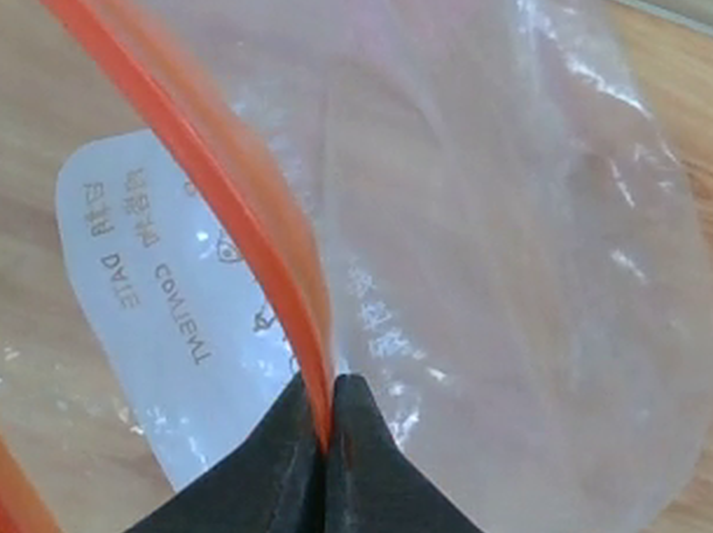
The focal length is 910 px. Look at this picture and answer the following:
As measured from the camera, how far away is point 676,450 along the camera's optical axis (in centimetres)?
33.1

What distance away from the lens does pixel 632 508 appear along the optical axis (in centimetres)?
32.1

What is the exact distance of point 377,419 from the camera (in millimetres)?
121

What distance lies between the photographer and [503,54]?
34.8 centimetres

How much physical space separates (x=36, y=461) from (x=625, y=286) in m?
0.219

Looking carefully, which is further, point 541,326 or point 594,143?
point 594,143

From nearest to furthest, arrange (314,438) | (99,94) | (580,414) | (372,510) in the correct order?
(372,510)
(314,438)
(580,414)
(99,94)

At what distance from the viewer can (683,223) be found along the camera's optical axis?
0.353m

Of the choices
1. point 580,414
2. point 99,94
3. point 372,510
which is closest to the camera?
point 372,510

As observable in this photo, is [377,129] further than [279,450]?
Yes

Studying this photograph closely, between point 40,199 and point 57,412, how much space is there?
0.077 metres

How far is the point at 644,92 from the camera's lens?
36.9 cm

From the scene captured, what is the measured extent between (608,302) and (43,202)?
209 millimetres

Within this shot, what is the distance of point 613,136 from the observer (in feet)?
1.154

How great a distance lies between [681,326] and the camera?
0.342m

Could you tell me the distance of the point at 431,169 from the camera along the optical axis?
338mm

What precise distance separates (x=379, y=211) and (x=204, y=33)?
97 millimetres

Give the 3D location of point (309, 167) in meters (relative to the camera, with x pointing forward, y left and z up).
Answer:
(0.338, 0.017, 0.037)

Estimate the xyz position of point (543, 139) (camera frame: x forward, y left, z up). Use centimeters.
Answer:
(34.4, -7.1, 4.8)

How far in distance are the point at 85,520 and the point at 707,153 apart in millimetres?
274

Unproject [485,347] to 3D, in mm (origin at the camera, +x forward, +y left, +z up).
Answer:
(318, -45, -28)

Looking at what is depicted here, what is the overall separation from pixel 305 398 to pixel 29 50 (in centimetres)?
26.3
